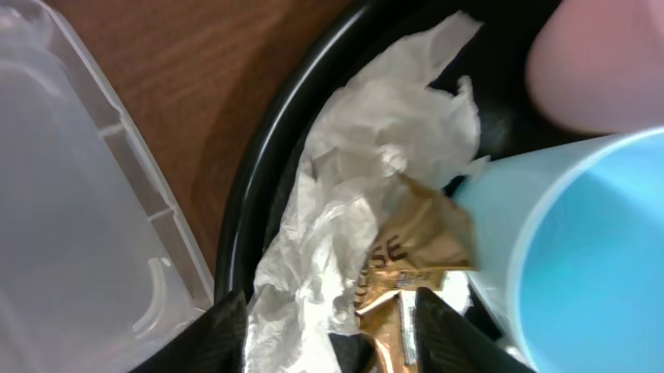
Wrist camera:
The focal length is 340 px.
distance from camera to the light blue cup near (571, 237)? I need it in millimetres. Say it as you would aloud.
One hundred forty-eight millimetres
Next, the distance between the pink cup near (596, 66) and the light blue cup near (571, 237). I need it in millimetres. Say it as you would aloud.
Eighty millimetres
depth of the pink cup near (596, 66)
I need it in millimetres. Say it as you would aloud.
Ninety-nine millimetres
